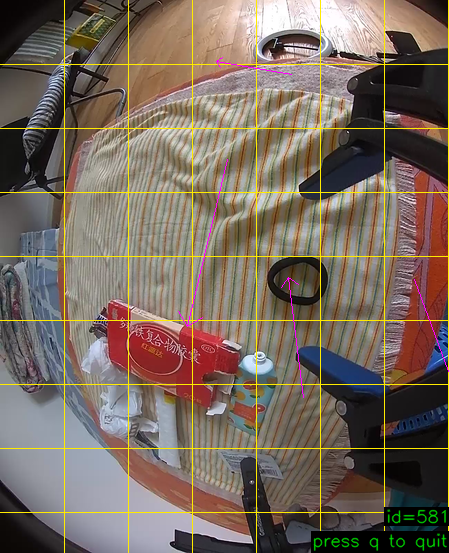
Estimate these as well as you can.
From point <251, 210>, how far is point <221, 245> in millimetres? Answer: 37 millimetres
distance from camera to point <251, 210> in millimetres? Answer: 153 millimetres
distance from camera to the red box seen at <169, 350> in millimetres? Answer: 177 millimetres
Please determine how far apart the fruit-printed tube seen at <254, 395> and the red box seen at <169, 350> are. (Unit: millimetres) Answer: 86 millimetres
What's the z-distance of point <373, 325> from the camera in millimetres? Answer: 134 millimetres
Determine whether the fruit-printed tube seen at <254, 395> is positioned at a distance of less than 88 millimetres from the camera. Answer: No
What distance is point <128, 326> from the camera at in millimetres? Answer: 191 millimetres
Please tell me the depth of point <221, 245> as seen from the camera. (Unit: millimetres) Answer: 167 millimetres
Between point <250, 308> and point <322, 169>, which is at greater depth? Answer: Point <250, 308>
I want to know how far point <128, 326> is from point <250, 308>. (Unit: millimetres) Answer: 128 millimetres
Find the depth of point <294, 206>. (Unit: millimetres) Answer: 145 millimetres
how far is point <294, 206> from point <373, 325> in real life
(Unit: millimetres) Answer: 107 millimetres
